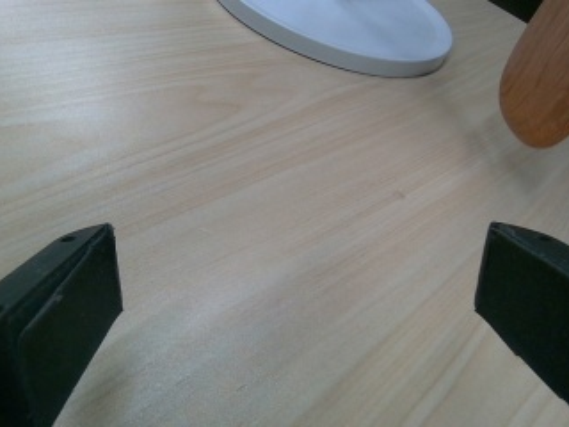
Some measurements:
How much distance separates the camera from pixel (x=139, y=351)? In inches, please.
5

How far from pixel (x=445, y=310) is pixel (x=139, y=351)? In inches, please.
5

Compute the depth of pixel (x=525, y=198) in camera coordinates. In inches, please.
9

